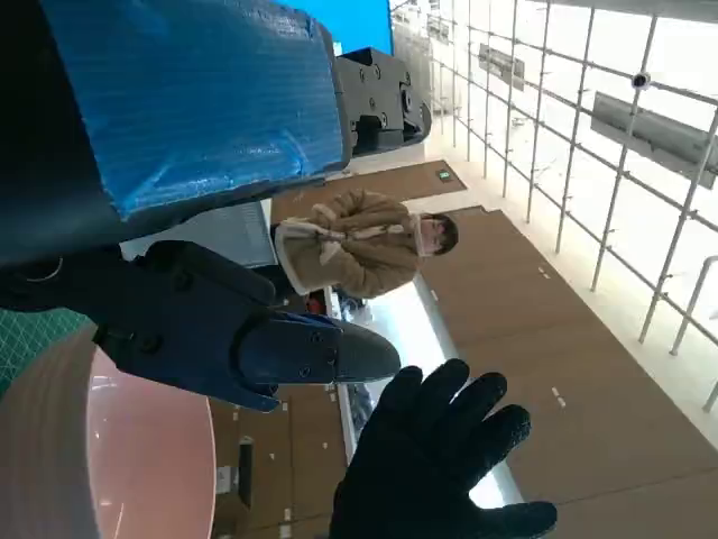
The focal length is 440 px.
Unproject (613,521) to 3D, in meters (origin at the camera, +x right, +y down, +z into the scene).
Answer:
(1.230, 1.200, 2.097)

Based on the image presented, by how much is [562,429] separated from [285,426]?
161.1cm

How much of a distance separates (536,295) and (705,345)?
43.42 inches

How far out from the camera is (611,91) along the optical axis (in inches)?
131.00

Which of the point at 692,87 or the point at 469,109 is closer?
the point at 692,87

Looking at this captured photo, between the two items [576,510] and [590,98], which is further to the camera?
[590,98]

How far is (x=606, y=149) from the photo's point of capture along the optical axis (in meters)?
3.462

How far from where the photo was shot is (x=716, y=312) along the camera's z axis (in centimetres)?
278.4

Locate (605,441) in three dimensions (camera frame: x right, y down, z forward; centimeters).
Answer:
(136.1, 93.2, 239.5)

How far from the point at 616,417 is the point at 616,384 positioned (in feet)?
0.783

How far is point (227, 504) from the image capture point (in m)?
2.316

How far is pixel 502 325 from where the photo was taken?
3.088 m

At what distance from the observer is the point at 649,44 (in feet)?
9.586

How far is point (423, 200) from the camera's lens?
4562mm

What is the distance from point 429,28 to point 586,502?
4990 millimetres

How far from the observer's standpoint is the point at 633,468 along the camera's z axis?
227.7cm

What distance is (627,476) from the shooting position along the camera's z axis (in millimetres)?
2249

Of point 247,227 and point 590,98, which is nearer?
point 247,227

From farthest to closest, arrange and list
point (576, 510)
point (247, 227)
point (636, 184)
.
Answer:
1. point (636, 184)
2. point (576, 510)
3. point (247, 227)

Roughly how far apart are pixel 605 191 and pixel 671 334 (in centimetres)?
122.8

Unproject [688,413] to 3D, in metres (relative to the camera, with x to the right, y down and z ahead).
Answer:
(1.961, 0.839, 2.582)

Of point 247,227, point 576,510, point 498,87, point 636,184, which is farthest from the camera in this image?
point 498,87

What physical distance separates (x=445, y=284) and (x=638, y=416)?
150.8 centimetres
